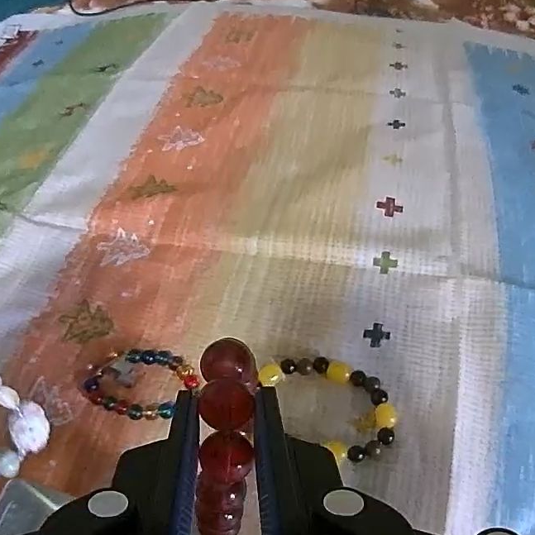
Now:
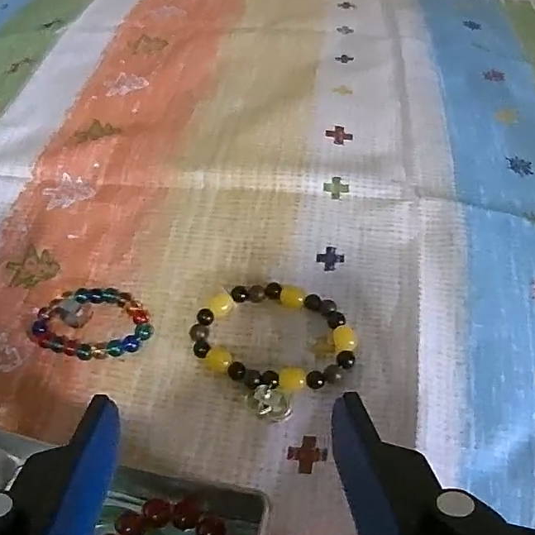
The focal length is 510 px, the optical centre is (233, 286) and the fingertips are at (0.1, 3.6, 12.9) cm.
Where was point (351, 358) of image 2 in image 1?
[391, 435]
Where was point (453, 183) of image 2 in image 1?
[498, 263]
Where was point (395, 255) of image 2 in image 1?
[438, 334]
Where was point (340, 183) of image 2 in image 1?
[389, 258]
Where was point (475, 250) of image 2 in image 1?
[516, 334]
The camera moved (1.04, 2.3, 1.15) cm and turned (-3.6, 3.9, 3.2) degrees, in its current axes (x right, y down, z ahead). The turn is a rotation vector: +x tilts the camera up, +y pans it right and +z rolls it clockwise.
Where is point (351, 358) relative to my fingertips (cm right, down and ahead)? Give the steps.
Match in image 1: (391, 435)
Lens distortion: too large to triangulate
Estimated depth ≈ 25.5 cm
Right of the camera = (x - centre x) · depth / focal length = (351 - 233) · 25.5 / 510 = 5.9 cm
Down from the camera = (y - centre y) · depth / focal length = (358 - 286) · 25.5 / 510 = 3.6 cm
From the fingertips = (right, down, depth) - fingertips = (5.9, 3.6, 25.5) - (0.1, 3.6, 12.9) = (5.8, 0.0, 12.6) cm
If I closed now, would that point be between the fingertips? no
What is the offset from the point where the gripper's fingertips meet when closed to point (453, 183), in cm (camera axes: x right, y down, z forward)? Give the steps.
Match in image 1: (498, 263)
Lens distortion: too large to triangulate
Estimated depth ≈ 32.2 cm
Right of the camera ≈ 15.1 cm
Down from the camera ≈ -7.1 cm
From the fingertips = (right, down, depth) - fingertips = (15.1, -7.1, 32.2) - (0.1, 3.6, 12.9) = (15.0, -10.7, 19.3) cm
If I closed now, would that point be between the fingertips? no
